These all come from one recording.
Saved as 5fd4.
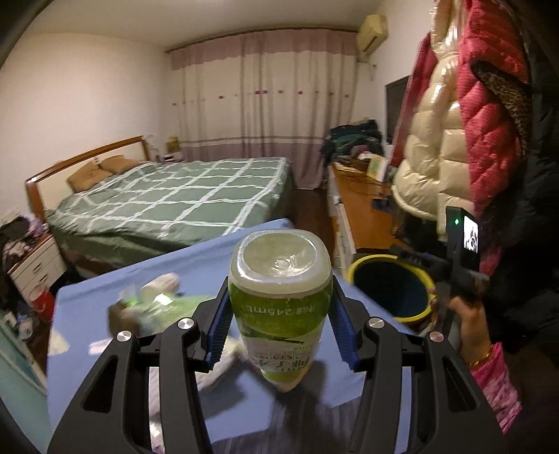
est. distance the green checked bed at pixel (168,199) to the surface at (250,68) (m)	2.41
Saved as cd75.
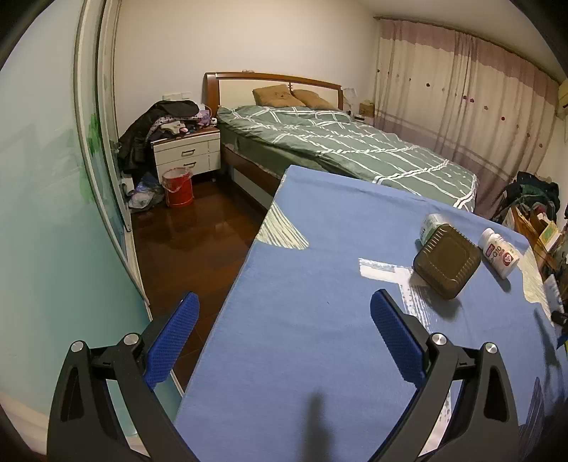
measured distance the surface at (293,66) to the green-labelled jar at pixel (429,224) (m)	2.61
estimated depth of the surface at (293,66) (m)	1.98
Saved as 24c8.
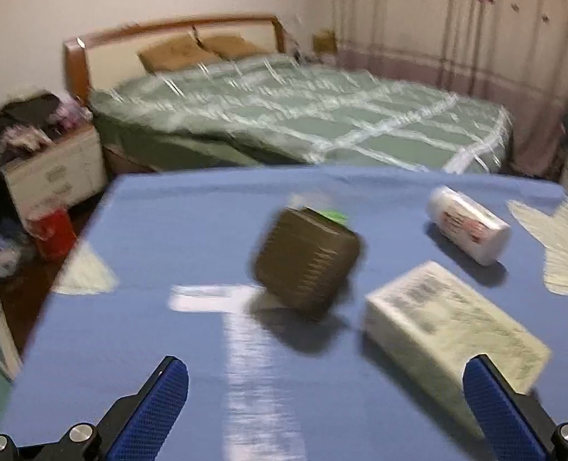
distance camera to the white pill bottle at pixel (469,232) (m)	0.28
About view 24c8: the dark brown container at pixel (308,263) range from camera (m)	0.22
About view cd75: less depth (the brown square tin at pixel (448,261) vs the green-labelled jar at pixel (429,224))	brown square tin
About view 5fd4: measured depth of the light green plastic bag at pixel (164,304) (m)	0.23
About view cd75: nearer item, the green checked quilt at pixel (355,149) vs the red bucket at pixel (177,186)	green checked quilt
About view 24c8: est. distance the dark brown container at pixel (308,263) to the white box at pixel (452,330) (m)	0.10
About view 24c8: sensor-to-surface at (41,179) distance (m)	1.44
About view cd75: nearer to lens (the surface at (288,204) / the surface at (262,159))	surface at (288,204)
